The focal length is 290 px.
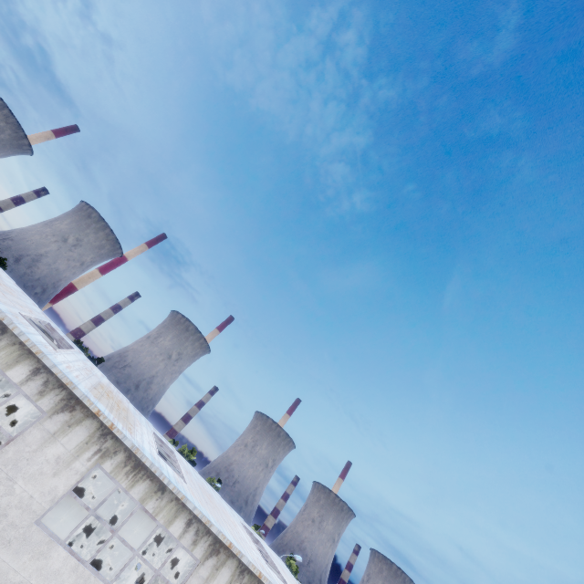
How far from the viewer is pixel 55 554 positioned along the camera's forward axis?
9266mm

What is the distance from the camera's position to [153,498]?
36.0 feet

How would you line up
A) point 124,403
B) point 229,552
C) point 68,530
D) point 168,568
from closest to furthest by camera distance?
point 229,552
point 124,403
point 68,530
point 168,568

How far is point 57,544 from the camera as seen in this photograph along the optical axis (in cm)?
934

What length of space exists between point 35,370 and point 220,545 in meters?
9.72

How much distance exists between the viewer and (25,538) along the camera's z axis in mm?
9000

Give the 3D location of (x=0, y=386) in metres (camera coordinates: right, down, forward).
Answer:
(-20.84, 6.75, 20.88)

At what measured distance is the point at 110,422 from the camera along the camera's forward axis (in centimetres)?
1048

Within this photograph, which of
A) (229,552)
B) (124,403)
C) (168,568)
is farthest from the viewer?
(168,568)

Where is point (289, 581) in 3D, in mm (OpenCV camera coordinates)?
(-127, 16092, 16219)

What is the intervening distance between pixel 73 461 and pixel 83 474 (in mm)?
591

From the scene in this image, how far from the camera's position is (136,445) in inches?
425

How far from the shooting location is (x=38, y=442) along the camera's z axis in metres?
9.66

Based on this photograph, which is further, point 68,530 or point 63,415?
point 68,530

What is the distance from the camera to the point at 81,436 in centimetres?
1027

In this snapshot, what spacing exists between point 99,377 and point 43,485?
21.9 feet

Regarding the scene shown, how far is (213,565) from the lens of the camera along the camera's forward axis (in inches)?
453

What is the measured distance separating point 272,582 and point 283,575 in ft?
16.9

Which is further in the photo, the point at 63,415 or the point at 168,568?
the point at 168,568

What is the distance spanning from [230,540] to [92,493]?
56.7 feet

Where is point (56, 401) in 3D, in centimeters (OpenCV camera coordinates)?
(-818, 378, 1012)

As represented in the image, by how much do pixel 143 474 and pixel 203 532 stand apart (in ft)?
11.3

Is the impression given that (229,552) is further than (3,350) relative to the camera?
Yes
